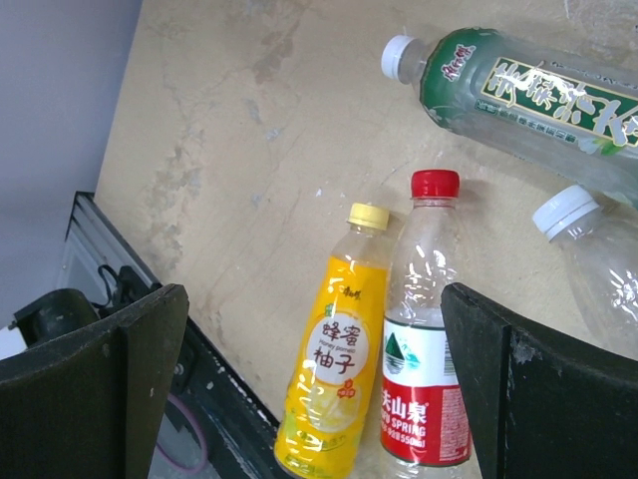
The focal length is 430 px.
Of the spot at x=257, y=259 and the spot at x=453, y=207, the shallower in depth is the spot at x=453, y=207.
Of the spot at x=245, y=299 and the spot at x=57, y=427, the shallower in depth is the spot at x=57, y=427.
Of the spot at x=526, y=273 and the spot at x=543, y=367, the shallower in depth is the spot at x=543, y=367.
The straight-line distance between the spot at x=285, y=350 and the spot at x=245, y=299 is 7 cm.
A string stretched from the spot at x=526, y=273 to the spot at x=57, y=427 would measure 29 cm.
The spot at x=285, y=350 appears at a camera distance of 43 cm.
